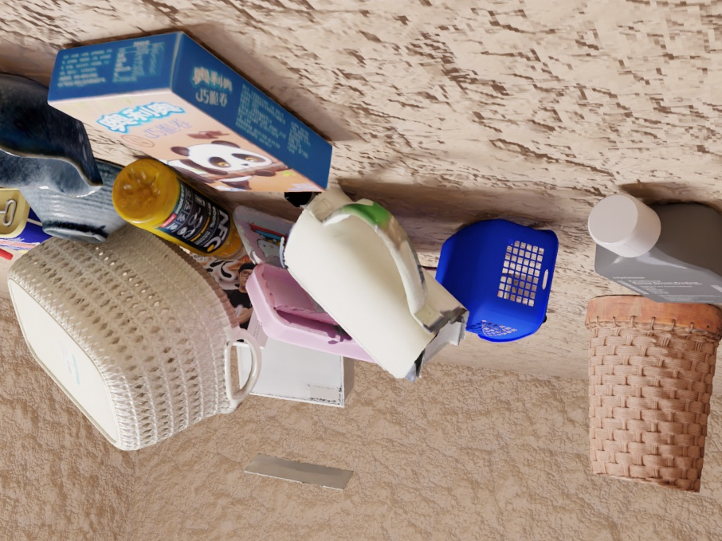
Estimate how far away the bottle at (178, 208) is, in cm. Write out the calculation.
Opposite edges: (112, 187), (245, 253)
True size ≈ 13.2 cm
Apparent size = √((245 − 112)² + (253 − 187)²) = 148 px
Focal length ≈ 730 px
Distance = focal length × true size ÷ apparent size = 730 × 13.2 ÷ 148 = 65.1 cm
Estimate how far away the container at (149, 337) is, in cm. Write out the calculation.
Opposite edges: (56, 237), (182, 431)
True size ≈ 22.7 cm
Apparent size = √((182 − 56)² + (431 − 237)²) = 231 px
Distance = focal length × true size ÷ apparent size = 730 × 22.7 ÷ 231 = 71.7 cm
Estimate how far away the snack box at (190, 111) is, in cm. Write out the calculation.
Opposite edges: (57, 52), (326, 186)
True size ≈ 17.4 cm
Apparent size = √((326 − 57)² + (186 − 52)²) = 301 px
Distance = focal length × true size ÷ apparent size = 730 × 17.4 ÷ 301 = 42.2 cm
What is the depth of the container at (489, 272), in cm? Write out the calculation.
Opposite edges: (496, 218), (496, 342)
True size ≈ 10.3 cm
Apparent size = 342 − 218 = 124 px
Distance = focal length × true size ÷ apparent size = 730 × 10.3 ÷ 124 = 60.6 cm
